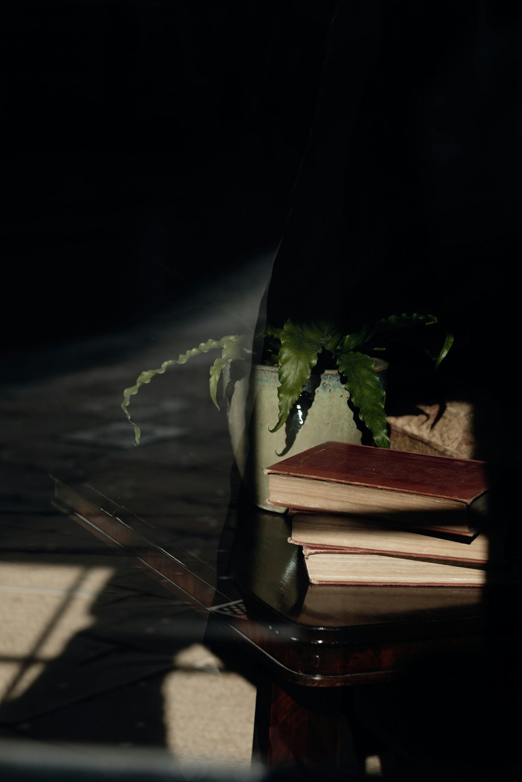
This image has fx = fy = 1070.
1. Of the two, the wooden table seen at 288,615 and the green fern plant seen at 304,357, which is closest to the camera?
The wooden table
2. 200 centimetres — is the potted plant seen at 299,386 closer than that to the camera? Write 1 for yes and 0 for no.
1
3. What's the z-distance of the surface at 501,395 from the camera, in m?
1.266 metres
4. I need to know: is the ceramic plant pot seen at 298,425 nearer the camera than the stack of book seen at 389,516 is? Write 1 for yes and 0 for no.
0
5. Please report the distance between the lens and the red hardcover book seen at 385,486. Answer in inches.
34.1 inches
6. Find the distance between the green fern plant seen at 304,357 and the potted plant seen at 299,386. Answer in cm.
2.8 centimetres
